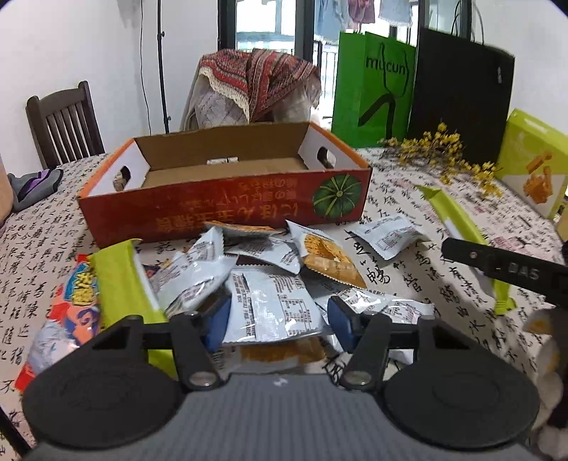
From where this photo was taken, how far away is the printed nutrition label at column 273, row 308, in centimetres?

15.1

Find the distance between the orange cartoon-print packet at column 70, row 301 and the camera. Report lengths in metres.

0.174

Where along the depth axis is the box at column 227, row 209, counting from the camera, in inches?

10.8

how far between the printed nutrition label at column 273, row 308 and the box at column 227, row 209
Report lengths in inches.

6.0

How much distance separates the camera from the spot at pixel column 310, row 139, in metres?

0.449

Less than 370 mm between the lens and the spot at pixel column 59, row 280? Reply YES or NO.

YES

